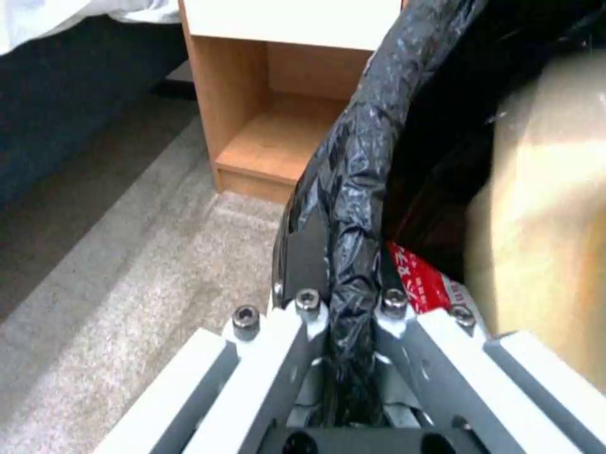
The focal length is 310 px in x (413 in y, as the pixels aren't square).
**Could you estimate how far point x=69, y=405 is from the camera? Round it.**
0.45 m.

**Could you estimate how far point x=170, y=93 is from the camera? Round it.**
1.06 m.

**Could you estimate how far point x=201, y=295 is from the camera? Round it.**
0.56 m.

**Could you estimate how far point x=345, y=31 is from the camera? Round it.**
0.45 m.

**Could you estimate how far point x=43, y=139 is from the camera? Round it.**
0.48 m.

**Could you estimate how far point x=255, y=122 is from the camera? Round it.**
0.78 m.

